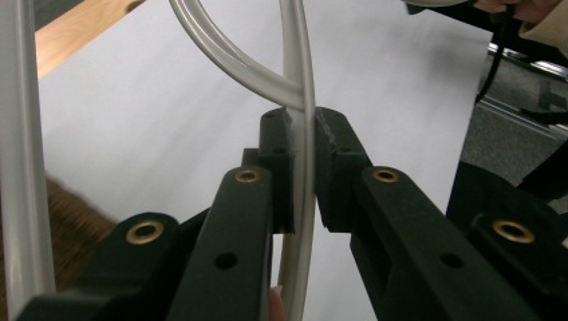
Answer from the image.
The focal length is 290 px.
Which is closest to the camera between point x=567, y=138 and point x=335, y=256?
point x=335, y=256
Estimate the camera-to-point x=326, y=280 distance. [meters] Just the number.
0.276
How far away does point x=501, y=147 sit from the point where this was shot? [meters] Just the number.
1.278
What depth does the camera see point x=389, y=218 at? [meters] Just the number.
0.064
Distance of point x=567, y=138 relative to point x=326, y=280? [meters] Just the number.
1.638
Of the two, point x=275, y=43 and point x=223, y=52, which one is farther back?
point x=275, y=43
